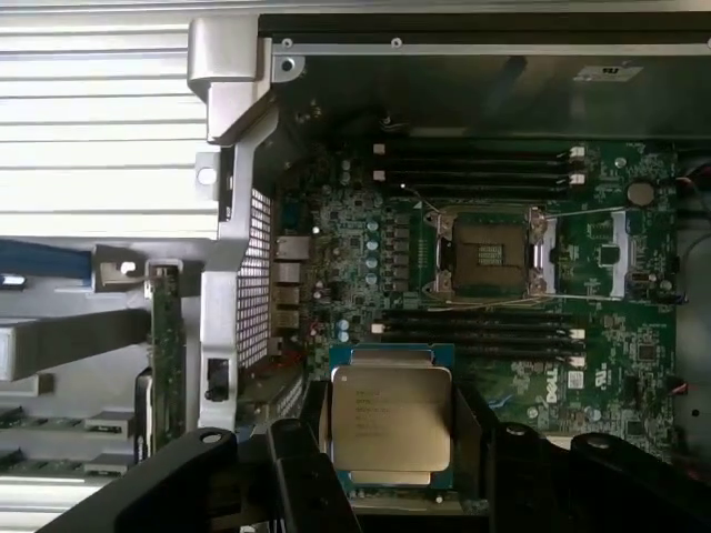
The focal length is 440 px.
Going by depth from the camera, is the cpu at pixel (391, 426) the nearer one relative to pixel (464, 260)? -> Yes.
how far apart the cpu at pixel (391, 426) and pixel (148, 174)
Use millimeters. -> 338 millimeters.
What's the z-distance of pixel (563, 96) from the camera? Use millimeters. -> 253 millimeters.
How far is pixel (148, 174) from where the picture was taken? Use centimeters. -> 38.0 centimeters.
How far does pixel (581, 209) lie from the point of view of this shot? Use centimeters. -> 33.7 centimeters.
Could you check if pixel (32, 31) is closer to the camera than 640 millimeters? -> Yes.
